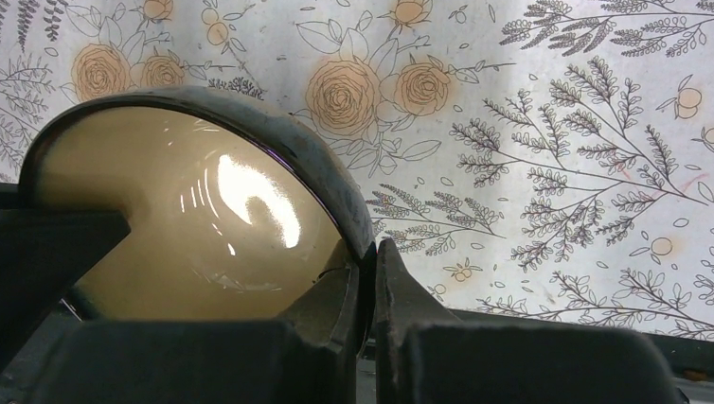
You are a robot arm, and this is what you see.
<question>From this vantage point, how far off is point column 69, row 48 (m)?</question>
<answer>0.244 m</answer>
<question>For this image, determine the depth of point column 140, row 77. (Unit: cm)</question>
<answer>23.6 cm</answer>
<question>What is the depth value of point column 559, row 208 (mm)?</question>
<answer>198 mm</answer>
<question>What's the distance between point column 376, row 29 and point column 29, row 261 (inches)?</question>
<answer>6.7 in</answer>
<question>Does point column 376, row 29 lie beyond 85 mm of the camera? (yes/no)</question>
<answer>Yes</answer>
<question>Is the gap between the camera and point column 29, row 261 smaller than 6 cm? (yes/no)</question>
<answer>No</answer>
